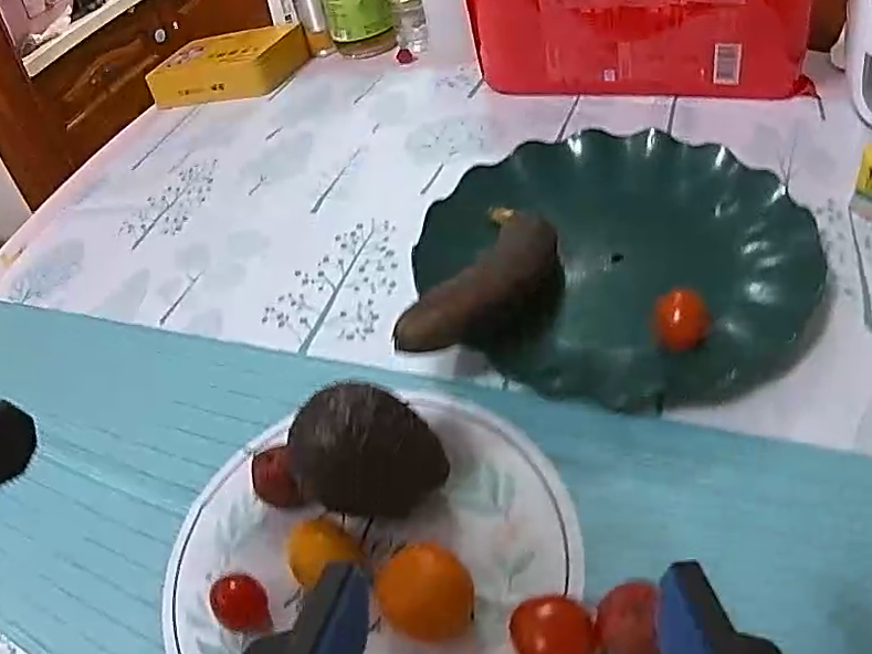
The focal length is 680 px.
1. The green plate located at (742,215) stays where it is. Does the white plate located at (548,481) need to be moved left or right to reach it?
right
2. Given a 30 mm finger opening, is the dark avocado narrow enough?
No
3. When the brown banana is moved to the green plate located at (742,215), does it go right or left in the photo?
right
